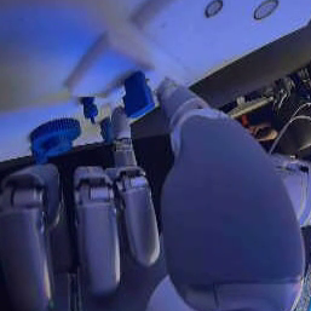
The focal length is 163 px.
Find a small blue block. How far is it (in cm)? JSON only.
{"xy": [137, 93], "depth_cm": 12.6}
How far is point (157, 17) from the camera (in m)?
0.080
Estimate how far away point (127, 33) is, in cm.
8.8
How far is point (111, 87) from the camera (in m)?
0.133
